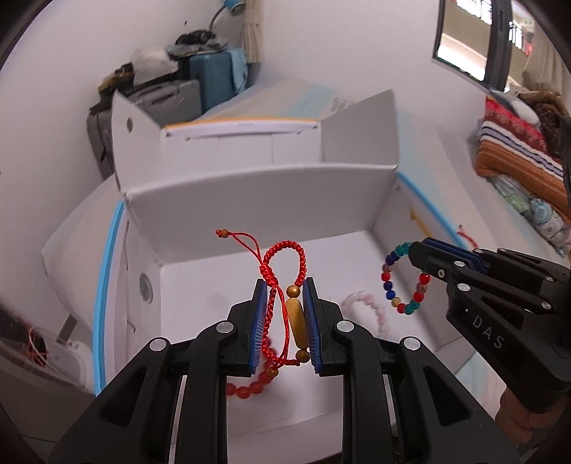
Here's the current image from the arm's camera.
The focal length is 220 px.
**Distance of the point at [296, 149] from the lens? (Unit: inches) Digits only.**
17.6

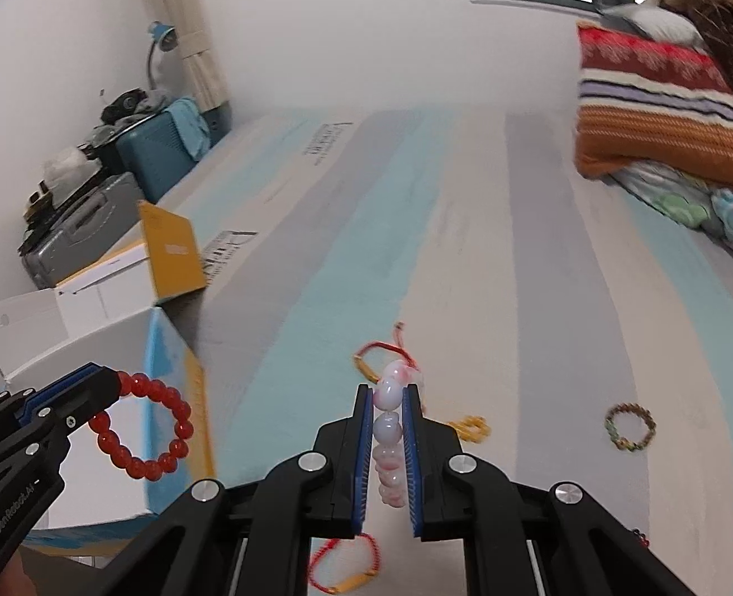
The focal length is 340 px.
**Distance of the point at [540, 247] from the lens? (Unit: inches) Digits only.**
19.9

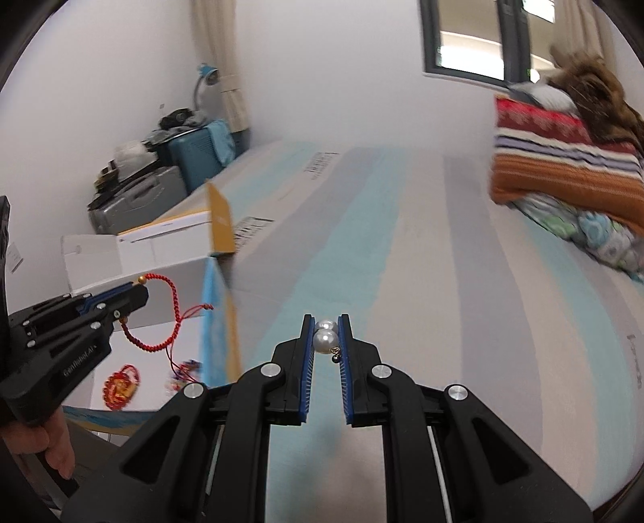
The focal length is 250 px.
**Distance of the point at [357, 107] from the lens? (Unit: inches) Digits only.**
40.8

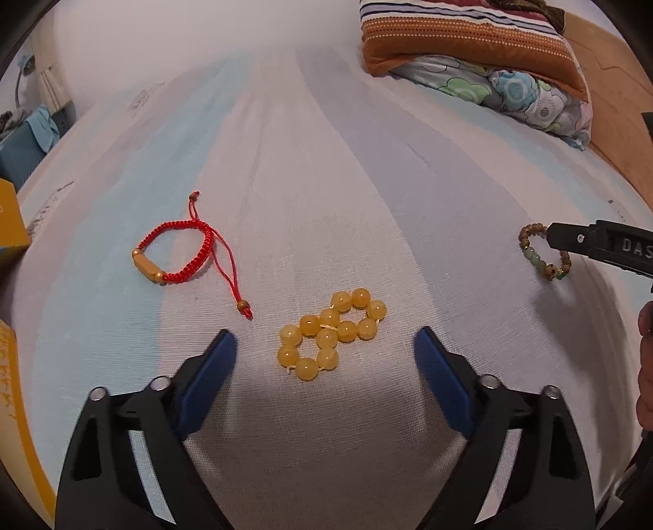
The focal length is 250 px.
**Distance of the point at [205, 106] from the lens? (Unit: inches) Digits only.**
14.9

